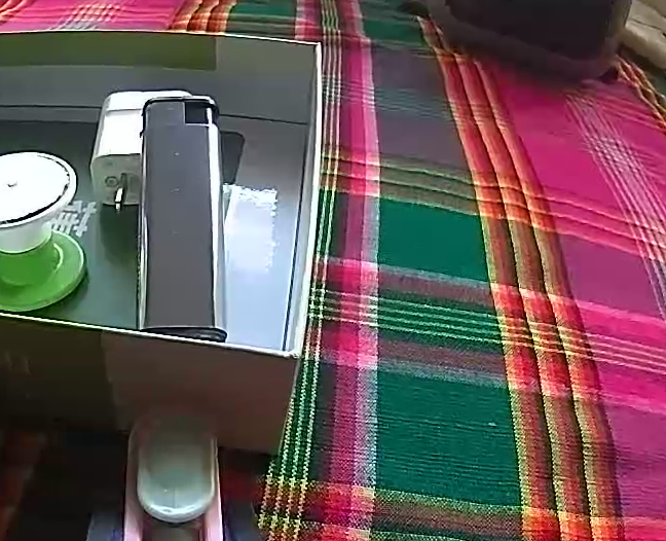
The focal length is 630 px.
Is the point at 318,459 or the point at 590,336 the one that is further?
the point at 590,336

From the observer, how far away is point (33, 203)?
141mm

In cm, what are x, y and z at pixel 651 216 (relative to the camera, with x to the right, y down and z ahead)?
(14.2, -2.8, 25.3)

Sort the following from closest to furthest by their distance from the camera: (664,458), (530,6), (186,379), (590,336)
(186,379)
(664,458)
(590,336)
(530,6)

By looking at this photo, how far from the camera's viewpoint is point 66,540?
11.5 centimetres

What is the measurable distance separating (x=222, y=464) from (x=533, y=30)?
0.303 metres

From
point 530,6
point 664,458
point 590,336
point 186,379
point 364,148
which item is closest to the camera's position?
point 186,379

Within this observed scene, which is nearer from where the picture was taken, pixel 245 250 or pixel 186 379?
pixel 186 379

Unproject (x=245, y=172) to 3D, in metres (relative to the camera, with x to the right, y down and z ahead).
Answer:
(-0.029, -0.034, 0.216)

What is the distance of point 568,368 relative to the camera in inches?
6.95

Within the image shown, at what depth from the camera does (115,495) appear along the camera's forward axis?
4.90 inches

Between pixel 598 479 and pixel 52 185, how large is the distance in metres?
0.159

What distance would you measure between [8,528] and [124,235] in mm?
98

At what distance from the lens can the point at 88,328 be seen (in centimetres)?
11.2

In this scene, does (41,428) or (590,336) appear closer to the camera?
(41,428)

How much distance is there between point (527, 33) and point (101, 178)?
261 mm

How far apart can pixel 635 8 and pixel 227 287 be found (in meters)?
0.478

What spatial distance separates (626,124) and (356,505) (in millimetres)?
284

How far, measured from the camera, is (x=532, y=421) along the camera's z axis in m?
0.160

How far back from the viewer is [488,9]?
333 millimetres

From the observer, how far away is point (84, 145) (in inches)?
8.59

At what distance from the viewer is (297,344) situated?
0.389ft

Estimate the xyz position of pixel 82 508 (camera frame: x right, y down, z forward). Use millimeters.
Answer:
(-53, 51, 121)
